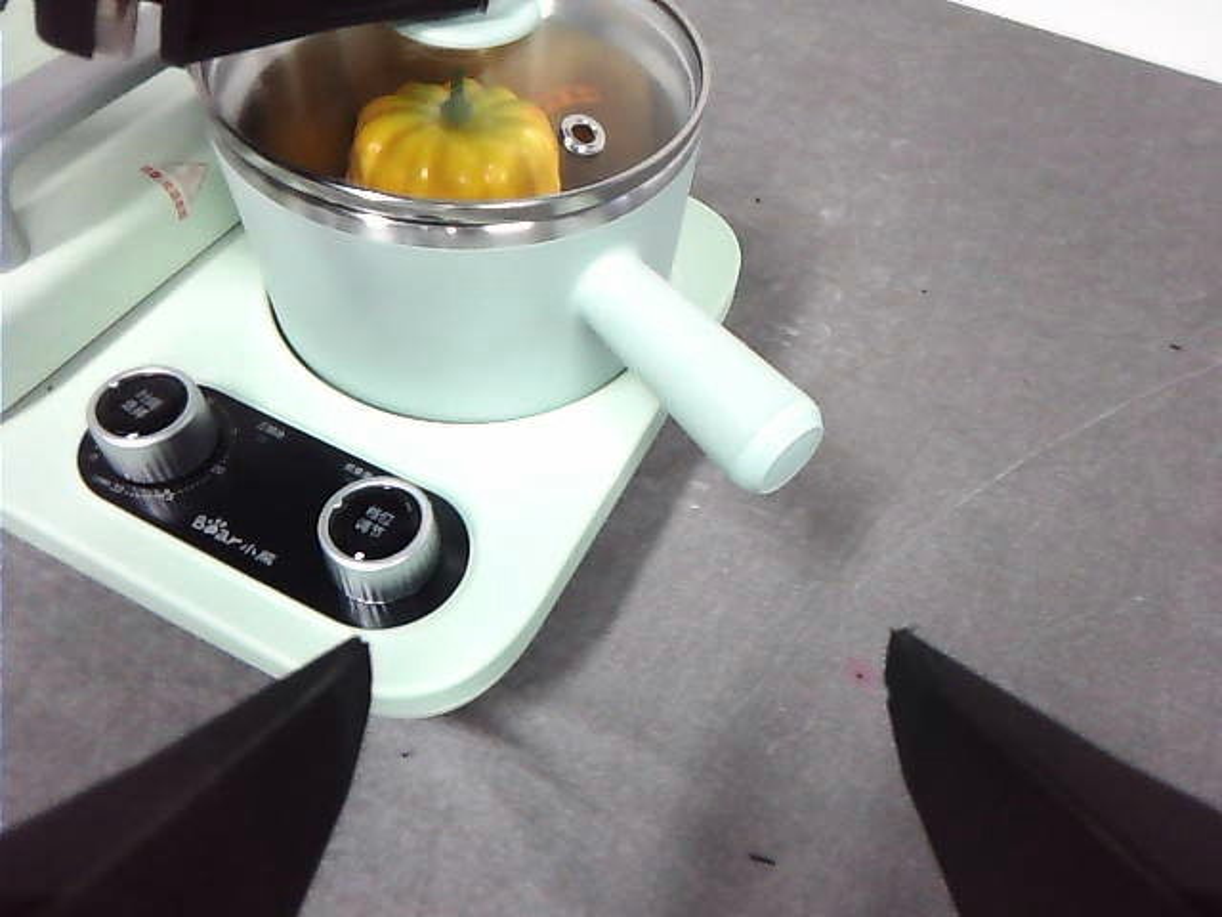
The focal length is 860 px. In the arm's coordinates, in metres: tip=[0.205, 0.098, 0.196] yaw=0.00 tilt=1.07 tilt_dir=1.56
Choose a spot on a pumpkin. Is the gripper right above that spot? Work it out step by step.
Pumpkin: pixel (457, 144)
Spot straight below the gripper: below the image
Offset right in the image ≈ -0.061 m
Offset up in the image ≈ 0.228 m
Image right, in the arm's axes = (cos(yaw), sin(yaw)) = (cos(0.00), sin(0.00)) = (1.000, 0.000)
Image up, in the arm's axes = (-sin(yaw), cos(yaw)) = (0.000, 1.000)
Move = offset right × image right + offset up × image up = -0.061 × (1.000, 0.000) + 0.228 × (0.000, 1.000) = (-0.061, 0.228) m
Target = tip + move = (0.205, 0.098) + (-0.061, 0.228) = (0.144, 0.326) m
Length of the move = √((-0.061)² + 0.228²) = 0.236 m
Lined up (within 0.02 m)? 0.236 ≥ 0.02, so no
